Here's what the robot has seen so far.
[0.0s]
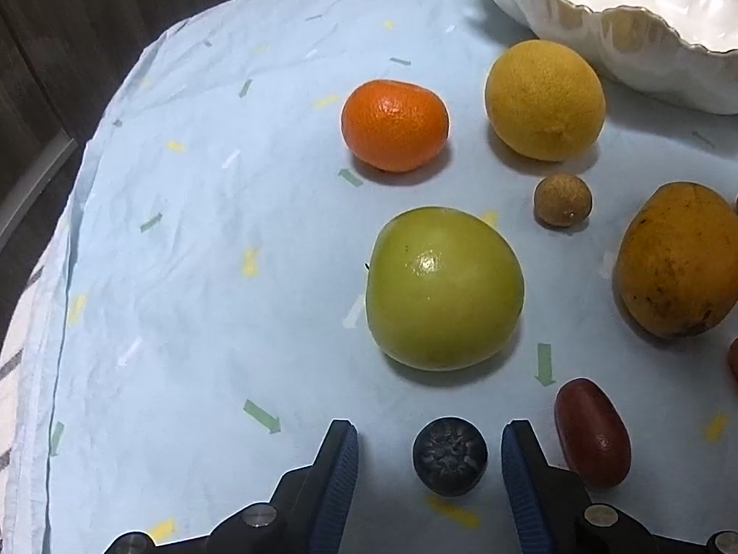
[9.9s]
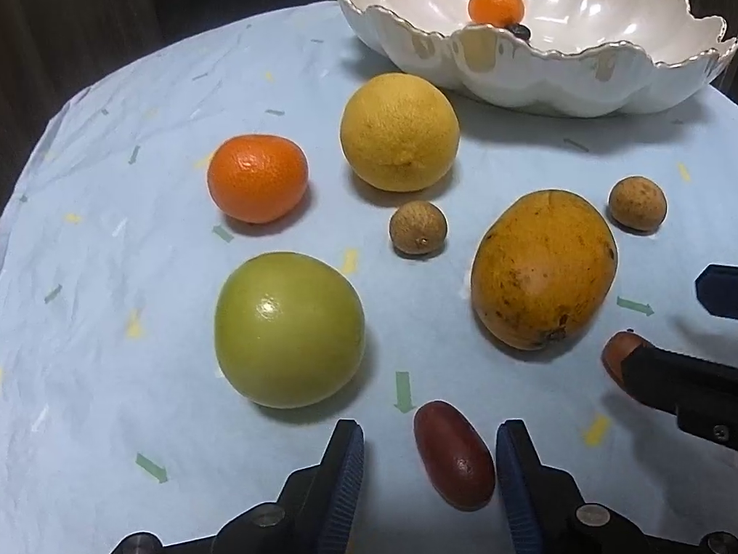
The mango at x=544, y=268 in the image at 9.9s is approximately 4.6 cm in width.
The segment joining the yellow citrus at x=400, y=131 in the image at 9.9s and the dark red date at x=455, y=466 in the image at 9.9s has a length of 12.9 cm.
